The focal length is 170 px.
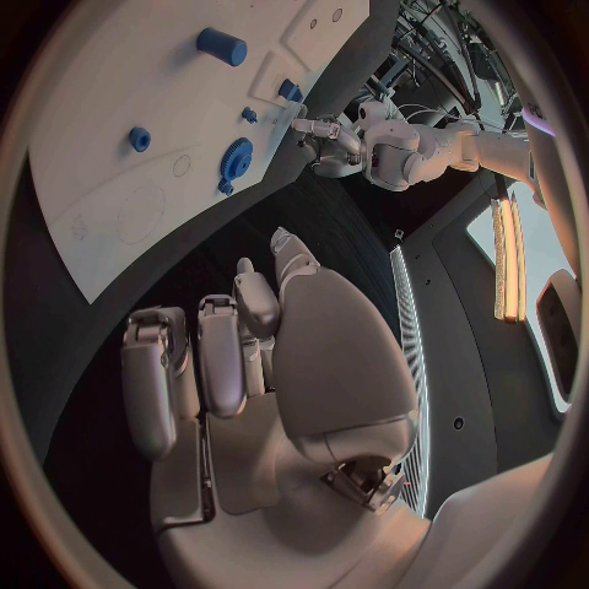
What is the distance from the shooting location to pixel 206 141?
14.9 centimetres

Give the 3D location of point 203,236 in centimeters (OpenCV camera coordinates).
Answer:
(-19.2, -10.2, 32.9)

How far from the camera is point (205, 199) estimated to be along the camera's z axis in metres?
0.23

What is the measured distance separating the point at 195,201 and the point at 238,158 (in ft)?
0.28

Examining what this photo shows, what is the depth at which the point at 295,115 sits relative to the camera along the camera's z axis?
0.27m

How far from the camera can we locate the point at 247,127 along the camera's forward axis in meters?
0.19

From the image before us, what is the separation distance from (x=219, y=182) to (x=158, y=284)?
19.4cm

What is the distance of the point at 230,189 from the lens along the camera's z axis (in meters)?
0.25

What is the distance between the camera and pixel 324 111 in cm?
36.7

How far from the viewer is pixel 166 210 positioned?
167mm

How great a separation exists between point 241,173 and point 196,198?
3.11 inches

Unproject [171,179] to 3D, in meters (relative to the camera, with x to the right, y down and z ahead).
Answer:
(-0.134, -0.103, 0.142)

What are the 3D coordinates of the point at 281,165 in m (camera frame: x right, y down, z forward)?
(-0.024, -0.301, 0.428)

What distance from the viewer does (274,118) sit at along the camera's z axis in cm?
22.2

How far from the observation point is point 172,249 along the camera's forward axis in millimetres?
254
